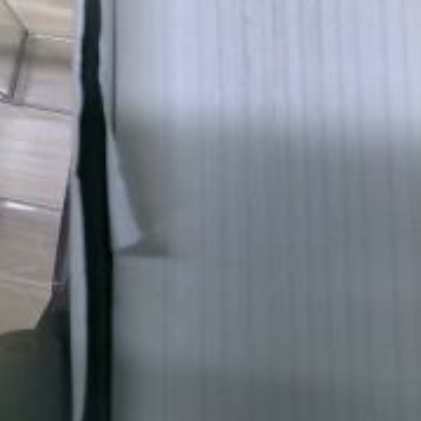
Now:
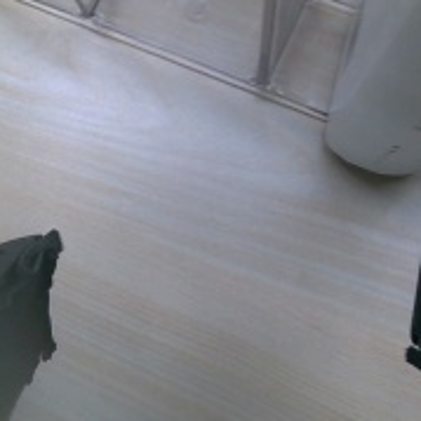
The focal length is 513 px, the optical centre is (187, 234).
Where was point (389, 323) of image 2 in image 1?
out of view
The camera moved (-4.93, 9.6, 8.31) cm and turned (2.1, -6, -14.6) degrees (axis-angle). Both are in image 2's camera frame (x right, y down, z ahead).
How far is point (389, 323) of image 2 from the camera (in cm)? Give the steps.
Match in image 1: out of view, so can't triangulate
Depth by eye ≈ 19.5 cm
